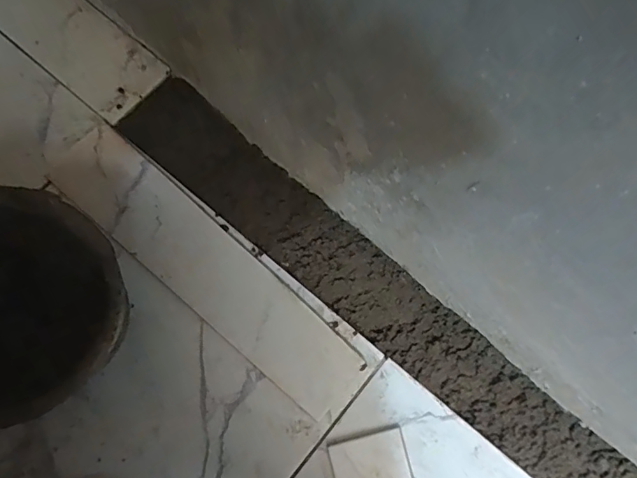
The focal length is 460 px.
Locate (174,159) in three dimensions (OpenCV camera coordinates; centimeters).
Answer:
(-21.0, -11.6, 67.9)

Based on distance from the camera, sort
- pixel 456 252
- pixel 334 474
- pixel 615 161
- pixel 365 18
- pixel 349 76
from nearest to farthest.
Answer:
pixel 615 161 < pixel 365 18 < pixel 349 76 < pixel 456 252 < pixel 334 474

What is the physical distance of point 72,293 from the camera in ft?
1.533

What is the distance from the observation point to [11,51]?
71.1 centimetres

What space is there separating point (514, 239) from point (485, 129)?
103 mm

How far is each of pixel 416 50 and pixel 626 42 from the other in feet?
0.373

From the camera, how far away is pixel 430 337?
0.588m

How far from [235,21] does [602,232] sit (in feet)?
1.100

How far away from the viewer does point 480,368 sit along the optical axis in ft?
1.893

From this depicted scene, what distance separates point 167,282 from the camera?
0.603m

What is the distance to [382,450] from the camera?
53.9 cm

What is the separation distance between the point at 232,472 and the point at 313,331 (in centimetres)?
18.6

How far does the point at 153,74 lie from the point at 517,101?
0.615 metres

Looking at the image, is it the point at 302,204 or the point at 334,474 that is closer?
the point at 334,474

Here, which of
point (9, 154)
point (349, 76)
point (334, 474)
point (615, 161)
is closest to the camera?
point (615, 161)

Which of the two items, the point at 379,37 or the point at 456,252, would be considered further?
the point at 456,252

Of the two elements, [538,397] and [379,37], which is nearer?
[379,37]

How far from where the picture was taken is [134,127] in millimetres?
687

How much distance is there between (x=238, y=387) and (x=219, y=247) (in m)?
0.181

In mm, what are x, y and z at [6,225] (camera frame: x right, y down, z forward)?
(-321, -13, 477)

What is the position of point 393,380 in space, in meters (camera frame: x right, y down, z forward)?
(0.093, 0.174, 0.571)

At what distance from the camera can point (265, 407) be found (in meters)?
0.555

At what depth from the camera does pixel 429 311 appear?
0.597m
